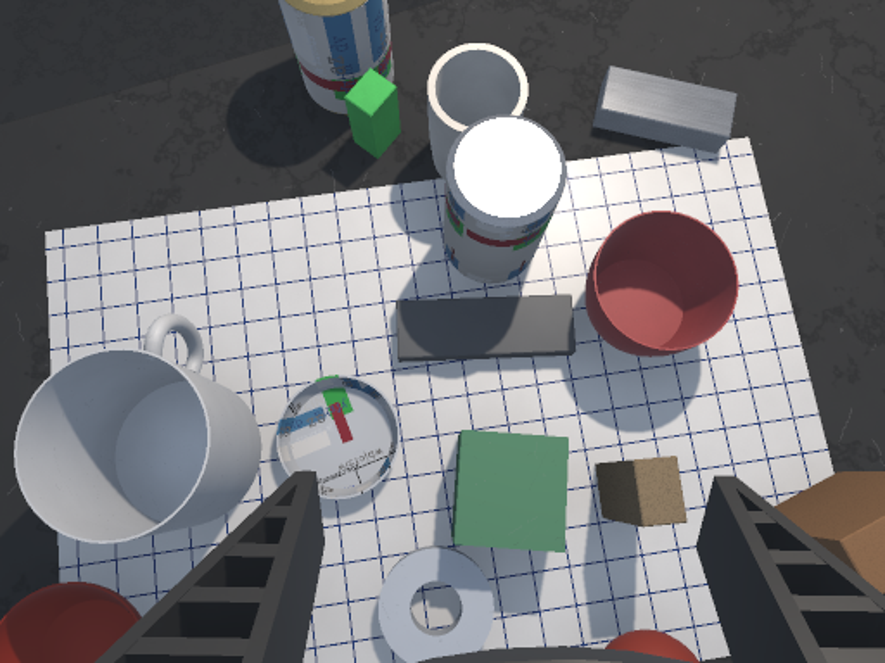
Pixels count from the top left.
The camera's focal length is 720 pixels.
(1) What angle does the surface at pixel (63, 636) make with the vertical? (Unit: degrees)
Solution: 90 degrees
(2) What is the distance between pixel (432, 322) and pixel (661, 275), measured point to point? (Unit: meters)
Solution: 0.163 metres
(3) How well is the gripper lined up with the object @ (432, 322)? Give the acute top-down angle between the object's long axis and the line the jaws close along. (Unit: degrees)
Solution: 3 degrees
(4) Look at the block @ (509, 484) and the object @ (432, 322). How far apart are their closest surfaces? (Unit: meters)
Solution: 0.051 metres
